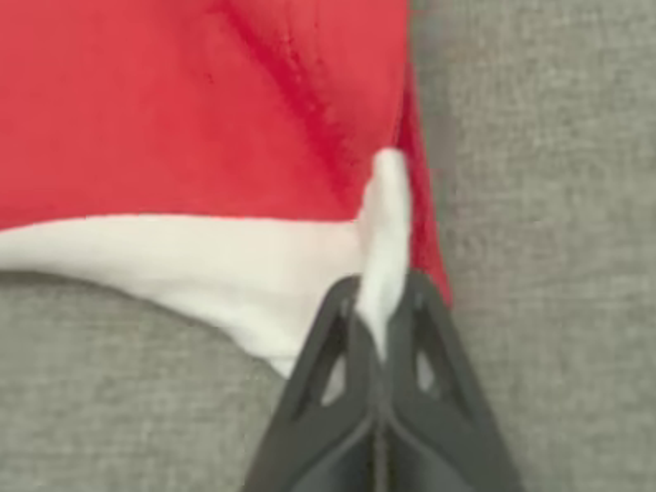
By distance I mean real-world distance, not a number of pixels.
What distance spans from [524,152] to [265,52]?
46mm

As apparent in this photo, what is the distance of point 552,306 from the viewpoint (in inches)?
3.88

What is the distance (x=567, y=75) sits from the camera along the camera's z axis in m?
0.116

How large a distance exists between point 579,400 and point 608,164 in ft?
0.108

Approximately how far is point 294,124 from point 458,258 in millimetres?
36

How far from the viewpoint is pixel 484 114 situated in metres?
0.117

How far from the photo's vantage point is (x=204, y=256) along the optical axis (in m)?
0.114

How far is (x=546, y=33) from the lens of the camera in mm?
122

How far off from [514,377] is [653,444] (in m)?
0.017

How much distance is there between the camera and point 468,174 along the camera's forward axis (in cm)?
11.2

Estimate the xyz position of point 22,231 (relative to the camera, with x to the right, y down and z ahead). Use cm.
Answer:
(-4.6, -0.2, 12.6)

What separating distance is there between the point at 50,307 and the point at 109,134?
3.2cm

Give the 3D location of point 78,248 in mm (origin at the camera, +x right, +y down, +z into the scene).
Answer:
(-36, 0, 121)

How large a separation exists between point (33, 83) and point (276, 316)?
75 mm

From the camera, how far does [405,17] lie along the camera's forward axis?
124 mm

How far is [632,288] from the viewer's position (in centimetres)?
9.7

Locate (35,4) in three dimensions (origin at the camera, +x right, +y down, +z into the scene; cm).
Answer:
(-5.8, -4.8, 16.4)

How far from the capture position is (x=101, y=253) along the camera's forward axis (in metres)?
0.119
